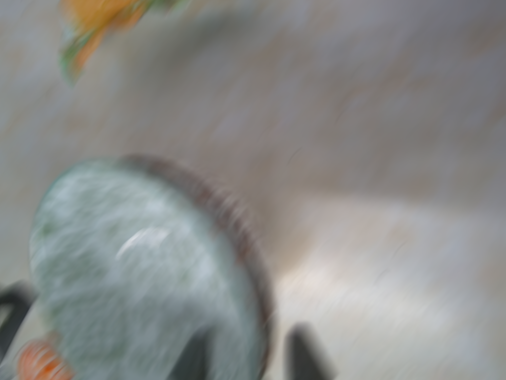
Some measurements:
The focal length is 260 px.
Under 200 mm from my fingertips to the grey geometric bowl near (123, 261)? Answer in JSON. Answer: {"result": true}
